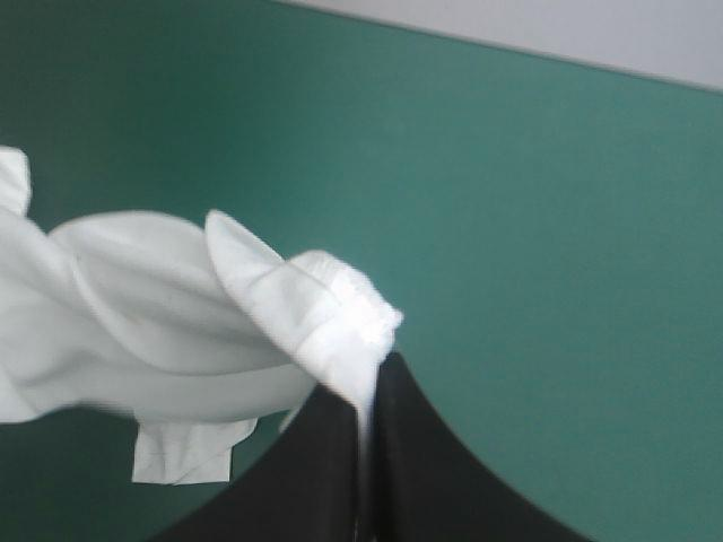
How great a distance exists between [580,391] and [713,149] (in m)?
0.217

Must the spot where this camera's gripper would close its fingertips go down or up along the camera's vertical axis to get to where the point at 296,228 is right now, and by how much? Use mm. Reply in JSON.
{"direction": "up", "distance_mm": 44}

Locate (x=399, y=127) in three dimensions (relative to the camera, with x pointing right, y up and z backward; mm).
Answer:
(31, 91, -433)

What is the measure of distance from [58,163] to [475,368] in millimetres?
337

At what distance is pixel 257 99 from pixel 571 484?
35.2 cm

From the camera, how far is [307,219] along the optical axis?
16.15 inches

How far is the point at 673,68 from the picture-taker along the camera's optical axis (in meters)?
0.444

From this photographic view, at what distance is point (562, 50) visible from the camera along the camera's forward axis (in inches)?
17.78

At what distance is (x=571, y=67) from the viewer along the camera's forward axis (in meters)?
0.449

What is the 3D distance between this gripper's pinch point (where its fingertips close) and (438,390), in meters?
0.270

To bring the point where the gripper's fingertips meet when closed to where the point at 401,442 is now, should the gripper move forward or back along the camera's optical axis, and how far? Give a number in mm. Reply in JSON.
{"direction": "back", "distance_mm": 40}

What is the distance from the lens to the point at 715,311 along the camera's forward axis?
397 millimetres

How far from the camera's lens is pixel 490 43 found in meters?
0.455

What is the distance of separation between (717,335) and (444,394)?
19.6 centimetres

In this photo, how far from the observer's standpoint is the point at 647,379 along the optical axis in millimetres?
383

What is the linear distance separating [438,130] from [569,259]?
0.137 metres

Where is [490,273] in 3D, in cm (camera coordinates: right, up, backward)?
(9.4, -2.1, -40.2)

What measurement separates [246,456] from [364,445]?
0.923 feet

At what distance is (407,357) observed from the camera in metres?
0.384

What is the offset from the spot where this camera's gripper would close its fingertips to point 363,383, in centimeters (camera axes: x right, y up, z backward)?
(-0.1, 0.7, 2.1)

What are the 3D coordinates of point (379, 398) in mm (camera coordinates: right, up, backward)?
(3, -27, -98)

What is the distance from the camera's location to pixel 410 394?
0.098m
